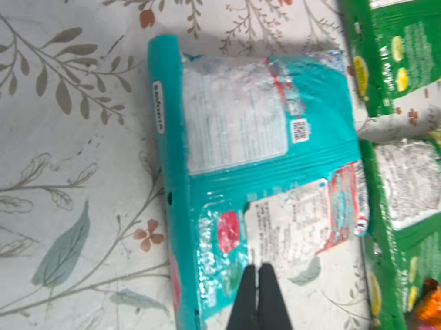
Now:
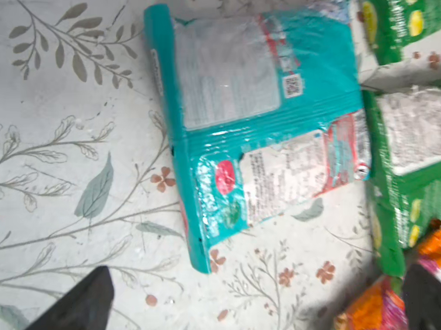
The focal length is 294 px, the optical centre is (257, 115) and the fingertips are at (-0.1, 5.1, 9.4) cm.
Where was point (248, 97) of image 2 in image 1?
[257, 140]
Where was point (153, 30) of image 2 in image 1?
[158, 61]
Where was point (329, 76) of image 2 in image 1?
[332, 123]
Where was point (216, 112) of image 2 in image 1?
[222, 155]
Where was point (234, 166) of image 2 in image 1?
[239, 218]
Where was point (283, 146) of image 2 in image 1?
[290, 196]
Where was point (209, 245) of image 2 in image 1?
[203, 318]
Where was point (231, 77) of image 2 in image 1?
[240, 116]
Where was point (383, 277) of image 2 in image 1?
out of view
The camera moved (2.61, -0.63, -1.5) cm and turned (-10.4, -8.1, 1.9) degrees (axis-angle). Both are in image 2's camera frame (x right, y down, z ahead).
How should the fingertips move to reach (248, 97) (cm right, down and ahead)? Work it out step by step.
Match in image 1: (257, 140)
Lens distortion: small
Corrected for the turn = (257, 140) rotated by (10.4, 8.1, -1.9) degrees = (299, 86)
Disparity in x = 299 − 248 = 51 px
Pixels from centre = 299 − 257 = 42 px
Depth = (focal length × move right − pixels from centre × move ahead) ÷ disparity = (294 × 2.61 − 42 × (-1.5)) ÷ 51 = (767.34 − (-63)) ÷ 51 = 830.34 ÷ 51 = 16.3 cm
Right of the camera = (x − centre x) × depth ÷ focal length = (248 − 257) × 16.3 ÷ 294 = -0.5 cm
Down from the camera = (y − centre y) × depth ÷ focal length = (97 − 115) × 16.3 ÷ 294 = -1.0 cm
Offset = (right, down, depth) − fingertips = (-0.5, -1.0, 16.3) − (-0.1, 5.1, 9.4) = (-0.4, -6.1, 6.9) cm
Is that point where the fingertips would close? no
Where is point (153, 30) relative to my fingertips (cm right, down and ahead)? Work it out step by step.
Match in image 1: (158, 61)
Lens distortion: small
Corrected for the turn = (158, 61) rotated by (10.4, 8.1, -1.9) degrees = (196, 9)
Disparity in x = 196 − 153 = 43 px
Pixels from centre = 196 − 257 = -61 px
Depth = (focal length × move right − pixels from centre × move ahead) ÷ disparity = (294 × 2.61 − (-61) × (-1.5)) ÷ 43 = (767.34 − 91.5) ÷ 43 = 675.84 ÷ 43 = 15.7 cm
Right of the camera ≈ -5.6 cm
Down from the camera ≈ -4.2 cm
Offset = (right, down, depth) − fingertips = (-5.6, -4.2, 15.7) − (-0.1, 5.1, 9.4) = (-5.5, -9.3, 6.3) cm
Is that point where the fingertips would close? no
